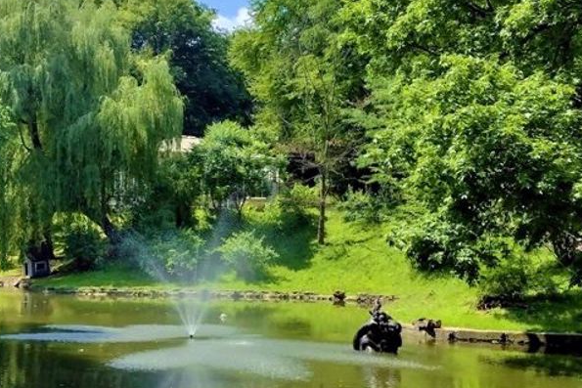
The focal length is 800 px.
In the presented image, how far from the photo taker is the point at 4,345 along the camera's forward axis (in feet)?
64.3

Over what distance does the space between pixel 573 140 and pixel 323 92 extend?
21476 millimetres

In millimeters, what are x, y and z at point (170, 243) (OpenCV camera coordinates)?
(-5614, 2320, 36921)

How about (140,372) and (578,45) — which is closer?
(140,372)

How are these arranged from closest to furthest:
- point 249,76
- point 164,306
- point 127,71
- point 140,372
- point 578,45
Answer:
point 140,372, point 578,45, point 164,306, point 127,71, point 249,76

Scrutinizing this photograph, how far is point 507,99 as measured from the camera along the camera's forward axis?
58.3 ft

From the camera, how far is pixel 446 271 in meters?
26.3

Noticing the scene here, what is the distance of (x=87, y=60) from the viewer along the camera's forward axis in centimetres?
3599

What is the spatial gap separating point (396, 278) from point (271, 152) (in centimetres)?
1055

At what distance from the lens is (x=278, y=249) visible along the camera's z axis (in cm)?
3820

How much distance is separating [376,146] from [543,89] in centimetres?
1495

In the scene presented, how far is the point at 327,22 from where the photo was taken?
3958cm

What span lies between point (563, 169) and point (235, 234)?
2296cm

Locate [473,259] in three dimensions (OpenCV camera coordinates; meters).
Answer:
(5.10, 1.85, 22.92)

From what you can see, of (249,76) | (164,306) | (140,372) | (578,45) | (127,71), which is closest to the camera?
(140,372)

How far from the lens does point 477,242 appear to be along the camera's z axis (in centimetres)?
2208

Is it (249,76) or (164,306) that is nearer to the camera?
(164,306)

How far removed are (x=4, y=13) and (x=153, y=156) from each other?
9290mm

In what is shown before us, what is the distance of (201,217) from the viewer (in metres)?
40.0

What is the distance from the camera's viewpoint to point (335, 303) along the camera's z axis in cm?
3227

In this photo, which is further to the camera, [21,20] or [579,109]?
[21,20]

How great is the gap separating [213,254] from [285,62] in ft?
34.4

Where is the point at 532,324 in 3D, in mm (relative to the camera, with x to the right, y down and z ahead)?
(6508, 3559, 22215)
